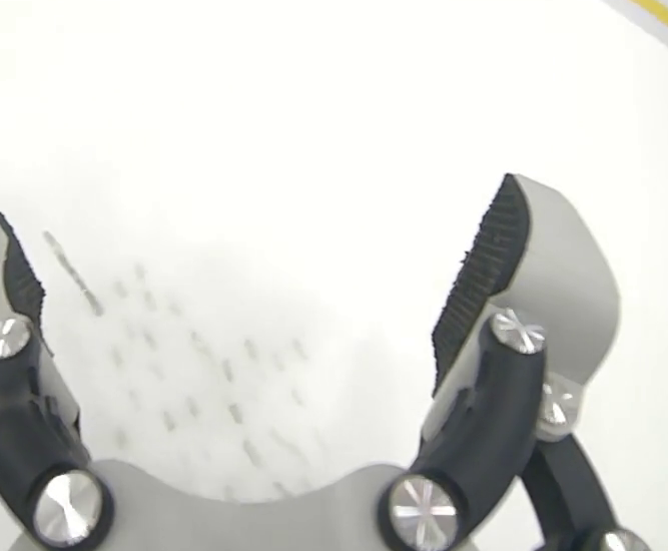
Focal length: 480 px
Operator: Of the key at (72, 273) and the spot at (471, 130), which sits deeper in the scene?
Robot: As for the key at (72, 273) and the spot at (471, 130), the farther away is the spot at (471, 130).
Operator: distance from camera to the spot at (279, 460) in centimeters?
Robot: The photo places the spot at (279, 460) at a depth of 17.8 cm.
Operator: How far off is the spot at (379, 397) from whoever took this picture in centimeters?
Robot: Seen from the camera, the spot at (379, 397) lies at a depth of 19.5 cm.
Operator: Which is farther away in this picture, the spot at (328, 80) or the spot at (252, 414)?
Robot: Measured from the camera, the farther of the spot at (328, 80) and the spot at (252, 414) is the spot at (328, 80).
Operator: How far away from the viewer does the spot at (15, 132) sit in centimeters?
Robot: Measured from the camera, the spot at (15, 132) is 18.9 cm away.
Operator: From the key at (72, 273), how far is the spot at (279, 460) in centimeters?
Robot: The segment joining the key at (72, 273) and the spot at (279, 460) has a length of 10.4 cm.
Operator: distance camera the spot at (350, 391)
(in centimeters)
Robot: The distance from the camera to the spot at (350, 391) is 19.3 cm.
